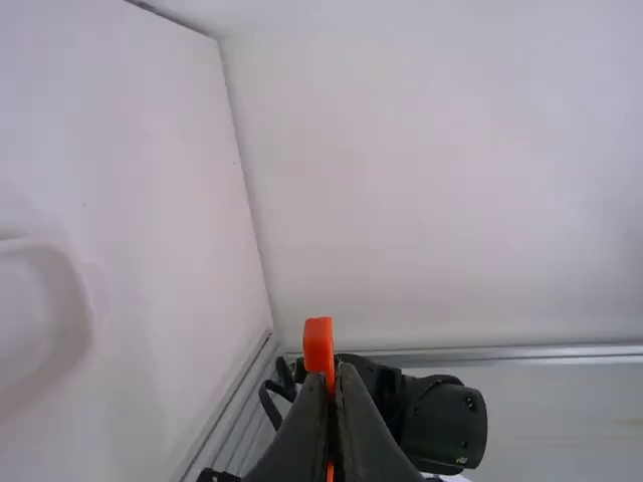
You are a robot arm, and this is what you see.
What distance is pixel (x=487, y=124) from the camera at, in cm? ~80.1 centimetres
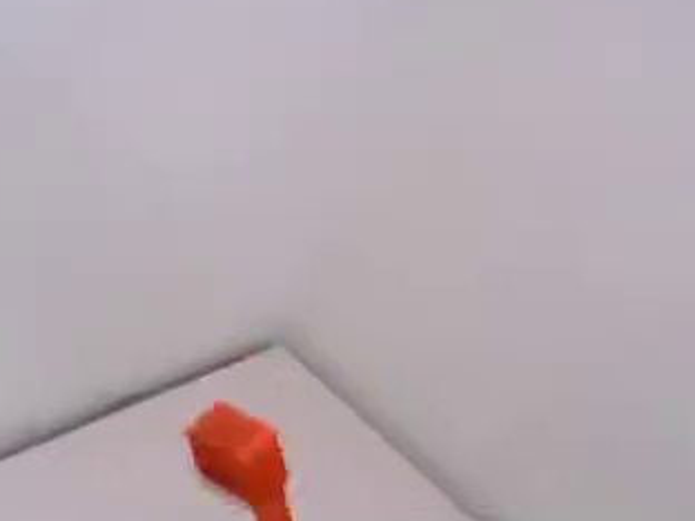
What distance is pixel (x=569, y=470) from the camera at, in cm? ~88.4 centimetres
